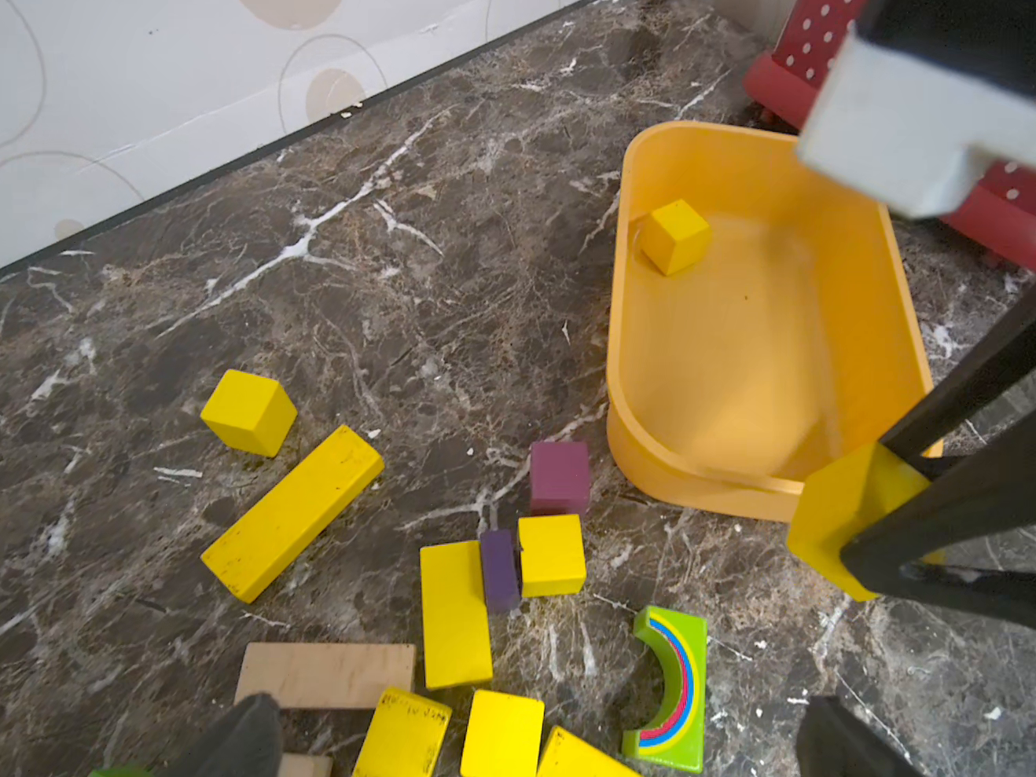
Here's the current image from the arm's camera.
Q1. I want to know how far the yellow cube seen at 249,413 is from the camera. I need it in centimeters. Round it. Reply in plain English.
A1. The yellow cube seen at 249,413 lies at roughly 27 cm from the camera.

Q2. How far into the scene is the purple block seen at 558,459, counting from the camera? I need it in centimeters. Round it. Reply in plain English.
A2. Relative to the camera, the purple block seen at 558,459 sits at a depth of 27 cm.

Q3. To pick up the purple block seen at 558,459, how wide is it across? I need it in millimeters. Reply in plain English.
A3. The width of the purple block seen at 558,459 is 30 mm.

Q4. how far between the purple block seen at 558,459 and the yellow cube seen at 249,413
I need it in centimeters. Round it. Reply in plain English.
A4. The estimated distance from the yellow cube seen at 249,413 to the purple block seen at 558,459 is 16 cm.

